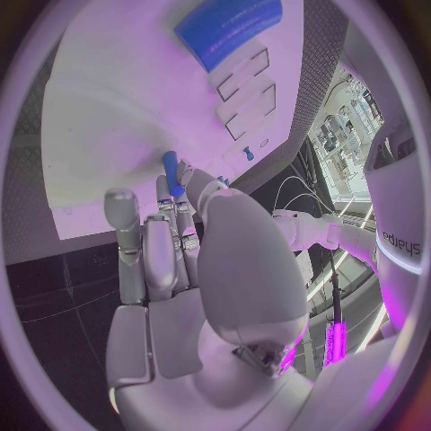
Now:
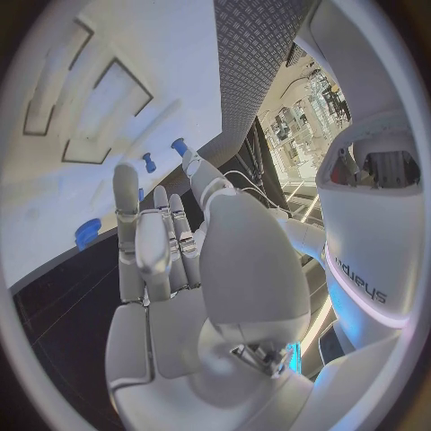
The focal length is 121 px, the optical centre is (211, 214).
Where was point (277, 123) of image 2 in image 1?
[324, 133]
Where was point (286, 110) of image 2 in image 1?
[332, 119]
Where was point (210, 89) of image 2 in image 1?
[290, 104]
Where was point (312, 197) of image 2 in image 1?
[363, 215]
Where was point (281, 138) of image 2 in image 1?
[329, 149]
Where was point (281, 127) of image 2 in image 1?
[328, 138]
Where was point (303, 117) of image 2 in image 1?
[349, 123]
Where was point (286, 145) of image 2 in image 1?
[335, 157]
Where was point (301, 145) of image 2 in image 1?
[350, 156]
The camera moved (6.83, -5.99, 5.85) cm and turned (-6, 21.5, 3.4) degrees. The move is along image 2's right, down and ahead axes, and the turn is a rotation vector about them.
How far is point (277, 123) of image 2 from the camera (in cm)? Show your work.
Same point in image 1: (324, 133)
Lens distortion: too large to triangulate
Depth by eye ≈ 279.8 cm
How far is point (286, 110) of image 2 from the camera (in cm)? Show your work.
Same point in image 1: (332, 119)
Lens distortion: too large to triangulate
Depth by eye ≈ 241.5 cm
